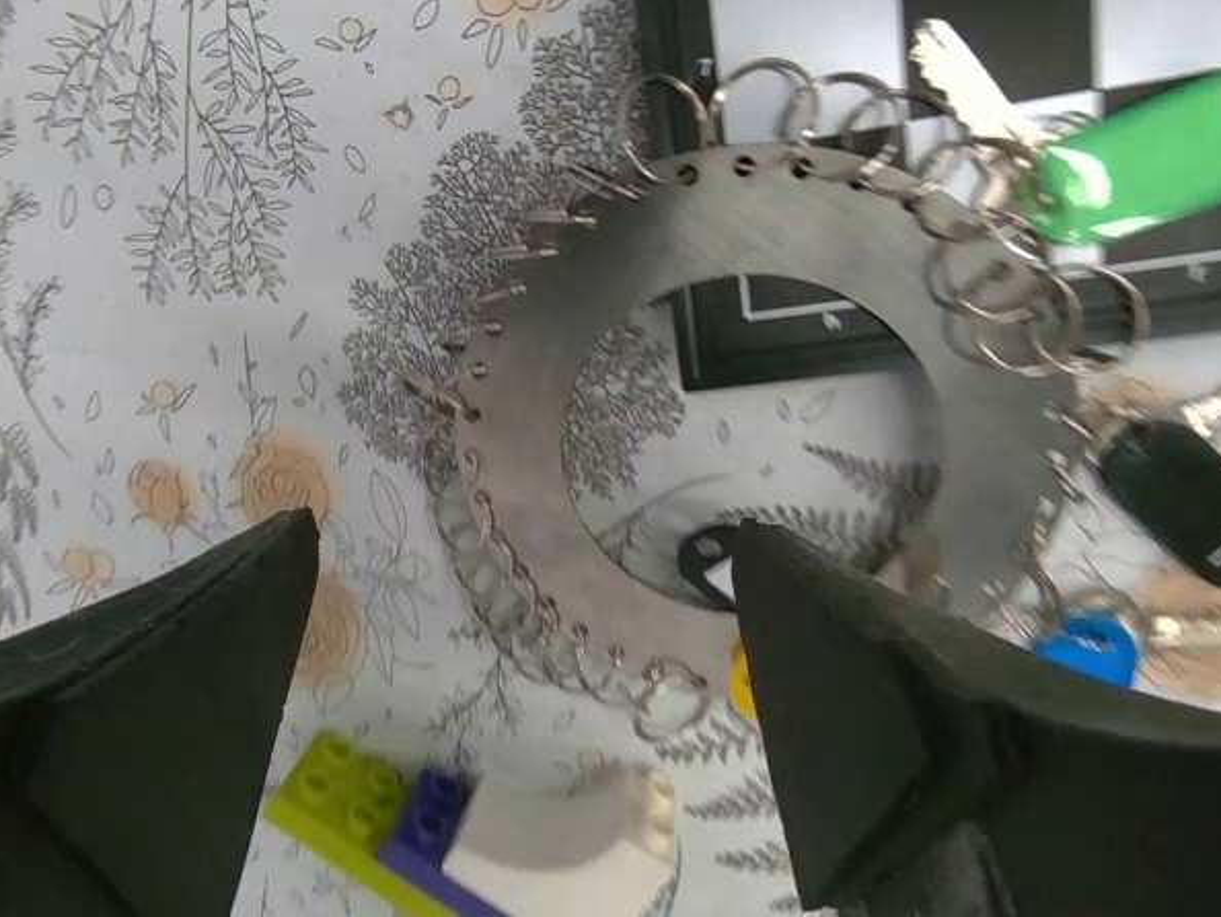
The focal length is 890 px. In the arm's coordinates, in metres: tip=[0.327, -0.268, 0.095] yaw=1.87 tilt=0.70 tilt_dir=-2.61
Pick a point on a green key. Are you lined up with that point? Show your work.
Green key: pixel (1213, 140)
Spot straight below the gripper: (582, 444)
Offset right in the image ≈ 0.121 m
Offset up in the image ≈ 0.069 m
Image right, in the arm's axes = (cos(yaw), sin(yaw)) = (cos(1.87), sin(1.87)) = (-0.295, 0.956)
Image up, in the arm's axes = (-sin(yaw), cos(yaw)) = (-0.956, -0.295)
Move = offset right × image right + offset up × image up = 0.121 × (-0.295, 0.956) + 0.069 × (-0.956, -0.295) = (-0.102, 0.095) m
Target = tip + move = (0.327, -0.268) + (-0.102, 0.095) = (0.225, -0.173) m
Distance to move = √((-0.102)² + 0.095²) = 0.139 m
Lined up (within 0.02 m)? 0.139 ≥ 0.02, so no
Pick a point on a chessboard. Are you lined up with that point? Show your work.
Chessboard: pixel (1104, 13)
Spot straight below the gripper: (582, 444)
Offset right in the image ≈ 0.104 m
Offset up in the image ≈ 0.095 m
Image right, in the arm's axes = (cos(yaw), sin(yaw)) = (cos(1.87), sin(1.87)) = (-0.295, 0.956)
Image up, in the arm's axes = (-sin(yaw), cos(yaw)) = (-0.956, -0.295)
Move = offset right × image right + offset up × image up = 0.104 × (-0.295, 0.956) + 0.095 × (-0.956, -0.295) = (-0.121, 0.071) m
Target = tip + move = (0.327, -0.268) + (-0.121, 0.071) = (0.206, -0.197) m
Distance to move = √((-0.121)² + 0.071²) = 0.140 m
Lined up (within 0.02 m)? 0.140 ≥ 0.02, so no
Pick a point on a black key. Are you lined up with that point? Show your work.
Black key: pixel (1182, 490)
Spot straight below the gripper: (582, 444)
Offset right in the image ≈ 0.138 m
Offset up in the image ≈ -0.003 m
Image right, in the arm's axes = (cos(yaw), sin(yaw)) = (cos(1.87), sin(1.87)) = (-0.295, 0.956)
Image up, in the arm's axes = (-sin(yaw), cos(yaw)) = (-0.956, -0.295)
Move = offset right × image right + offset up × image up = 0.138 × (-0.295, 0.956) + (-0.003) × (-0.956, -0.295) = (-0.038, 0.133) m
Target = tip + move = (0.327, -0.268) + (-0.038, 0.133) = (0.289, -0.135) m
Distance to move = √((-0.038)² + 0.133²) = 0.138 m
Lined up (within 0.02 m)? 0.138 ≥ 0.02, so no
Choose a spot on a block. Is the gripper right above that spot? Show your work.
Block: pixel (336, 804)
Spot straight below the gripper: (582, 444)
Offset right in the image ≈ -0.063 m
Offset up in the image ≈ -0.100 m
Image right, in the arm's axes = (cos(yaw), sin(yaw)) = (cos(1.87), sin(1.87)) = (-0.295, 0.956)
Image up, in the arm's axes = (-sin(yaw), cos(yaw)) = (-0.956, -0.295)
Move = offset right × image right + offset up × image up = -0.063 × (-0.295, 0.956) + (-0.100) × (-0.956, -0.295) = (0.114, -0.031) m
Target = tip + move = (0.327, -0.268) + (0.114, -0.031) = (0.441, -0.299) m
Distance to move = √(0.114² + (-0.031)²) = 0.118 m
Lined up (within 0.02 m)? 0.118 ≥ 0.02, so no
